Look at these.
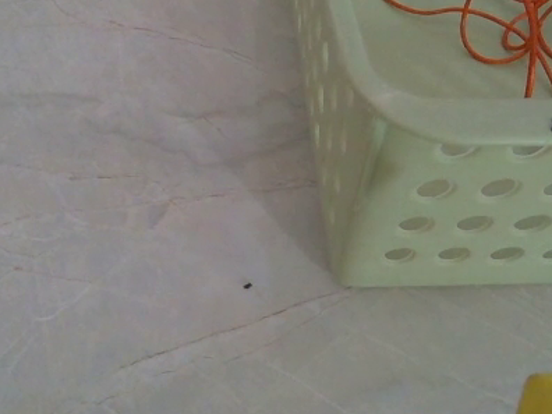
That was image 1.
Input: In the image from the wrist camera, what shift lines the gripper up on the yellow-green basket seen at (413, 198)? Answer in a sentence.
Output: To line the gripper up with the yellow-green basket seen at (413, 198), it should move 1.5 inches to the right and 0.7 inches up.
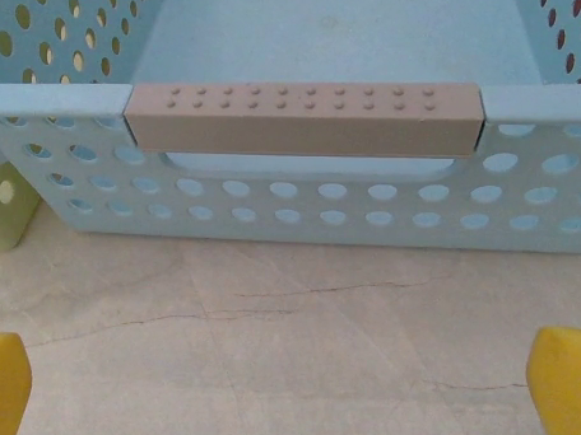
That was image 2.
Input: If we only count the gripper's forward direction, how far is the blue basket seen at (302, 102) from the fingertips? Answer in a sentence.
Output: Looking down the gripper's axis, the fingertips are behind the blue basket seen at (302, 102) by 1.8 inches.
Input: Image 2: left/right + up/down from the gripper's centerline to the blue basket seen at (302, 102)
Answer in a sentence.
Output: The lateral and vertical move bringing the gripper in line with the blue basket seen at (302, 102) is 0.2 inches to the right and 1.3 inches up.
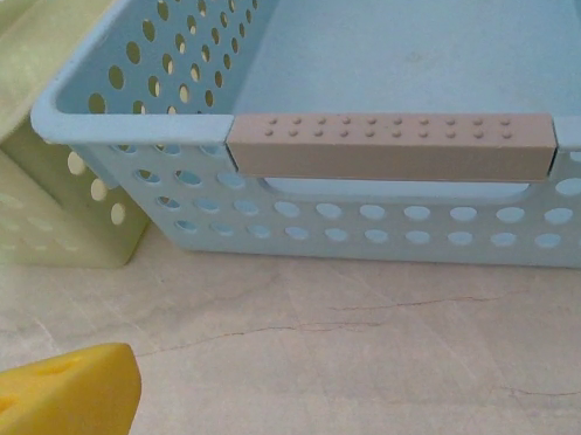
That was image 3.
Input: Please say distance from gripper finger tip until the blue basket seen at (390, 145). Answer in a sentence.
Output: From the fingertips, the distance to the blue basket seen at (390, 145) comes to 2.1 inches.
